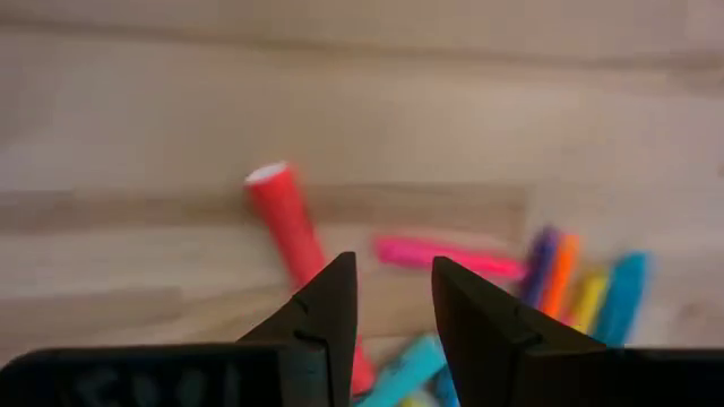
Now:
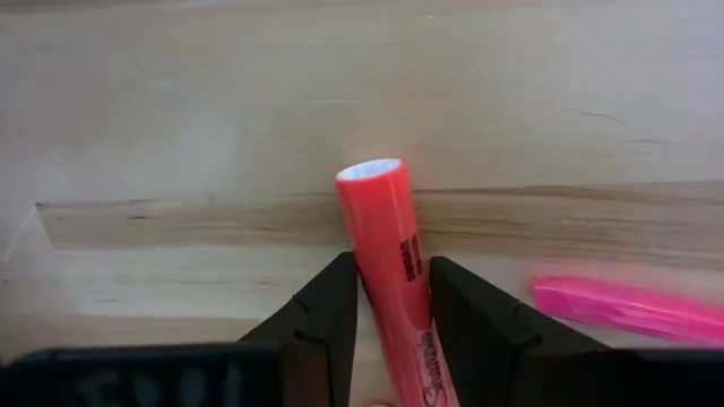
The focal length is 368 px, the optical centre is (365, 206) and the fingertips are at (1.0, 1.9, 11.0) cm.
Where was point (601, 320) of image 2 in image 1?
[414, 262]
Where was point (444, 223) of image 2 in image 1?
[318, 206]
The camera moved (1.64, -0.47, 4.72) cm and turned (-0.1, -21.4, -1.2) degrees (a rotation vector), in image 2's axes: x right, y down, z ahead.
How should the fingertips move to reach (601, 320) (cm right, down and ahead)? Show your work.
Same point in image 1: (414, 262)
Lens distortion: small
With the camera's turn undone = (414, 262) rotated by (0.1, 21.4, 1.2) degrees = (567, 271)
Shift in y = 271 − 320 = -49 px
Pixels from centre = 271 − 206 = 65 px
Depth = (focal length × move down − pixels from centre × move ahead) / shift = (368 × (-0.47) − 65 × 4.72) / (-49) = (-172.96 − 306.8) / (-49) = -479.76 / (-49) = 9.8 cm
Right of the camera = (x − centre x) × depth / focal length = (601 − 365) × 9.8 / 368 = 6.3 cm
Down from the camera = (y − centre y) × depth / focal length = (320 − 206) × 9.8 / 368 = 3.0 cm
From the fingertips = (right, down, depth) − fingertips = (6.3, 3.0, 9.8) − (1.0, 1.9, 11.0) = (5.3, 1.1, -1.2) cm
Would the fingertips close on that exact spot? no
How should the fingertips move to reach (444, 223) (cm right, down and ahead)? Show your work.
Same point in image 1: (318, 206)
Lens distortion: small
With the camera's turn undone = (318, 206) rotated by (0.1, 21.4, 1.2) degrees = (458, 206)
Shift in y = 206 − 223 = -17 px
Pixels from centre = 206 − 206 = 0 px
Depth = (focal length × move down − pixels from centre × move ahead) / shift = (368 × (-0.47) − 0 × 4.72) / (-17) = (-172.96 − 0) / (-17) = -172.96 / (-17) = 10.2 cm
Right of the camera = (x − centre x) × depth / focal length = (444 − 365) × 10.2 / 368 = 2.2 cm
Down from the camera = (y − centre y) × depth / focal length = (223 − 206) × 10.2 / 368 = 0.5 cm
From the fingertips = (right, down, depth) − fingertips = (2.2, 0.5, 10.2) − (1.0, 1.9, 11.0) = (1.2, -1.4, -0.8) cm
Would the fingertips close on that exact spot? maybe
